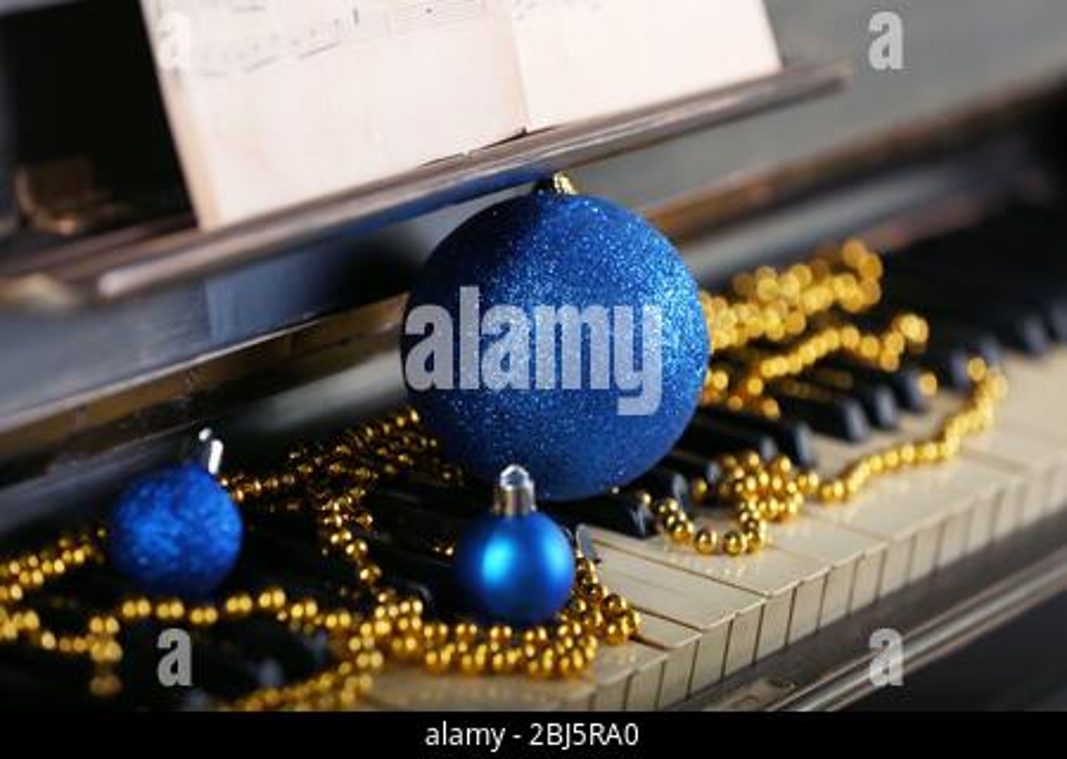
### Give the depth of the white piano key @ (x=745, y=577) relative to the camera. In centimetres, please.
~77.9 centimetres.

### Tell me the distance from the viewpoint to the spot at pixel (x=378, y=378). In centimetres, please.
~83.8 centimetres.

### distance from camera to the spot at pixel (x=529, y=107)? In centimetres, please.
~75.9 centimetres.

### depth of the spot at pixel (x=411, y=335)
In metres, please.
~0.764 metres.

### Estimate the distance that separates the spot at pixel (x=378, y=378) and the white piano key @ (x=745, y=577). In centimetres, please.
~12.8 centimetres.

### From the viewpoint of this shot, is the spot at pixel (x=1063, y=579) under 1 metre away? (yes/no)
Yes.

